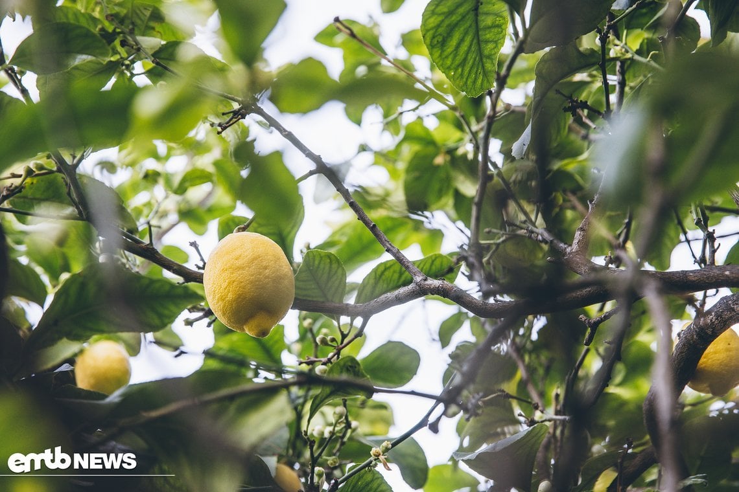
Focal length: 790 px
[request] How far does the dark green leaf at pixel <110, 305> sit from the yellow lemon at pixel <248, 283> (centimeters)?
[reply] 9.9 centimeters
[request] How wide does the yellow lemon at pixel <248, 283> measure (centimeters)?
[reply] 6.6 centimeters
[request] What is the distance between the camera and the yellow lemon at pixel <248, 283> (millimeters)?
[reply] 580 millimeters
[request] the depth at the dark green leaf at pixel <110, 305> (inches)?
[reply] 22.4 inches
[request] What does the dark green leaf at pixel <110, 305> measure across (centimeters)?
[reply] 5.0 centimeters
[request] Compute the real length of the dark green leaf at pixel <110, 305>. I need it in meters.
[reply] 0.116 meters
